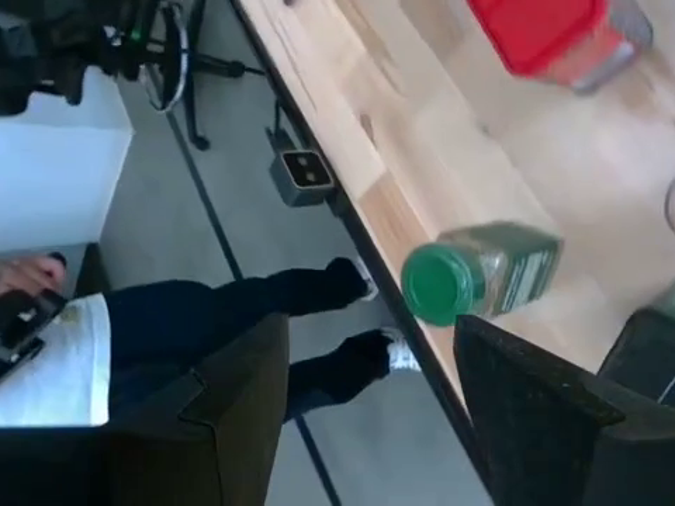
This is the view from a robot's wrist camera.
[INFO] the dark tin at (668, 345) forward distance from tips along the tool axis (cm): 6.6
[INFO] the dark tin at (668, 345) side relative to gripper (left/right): right
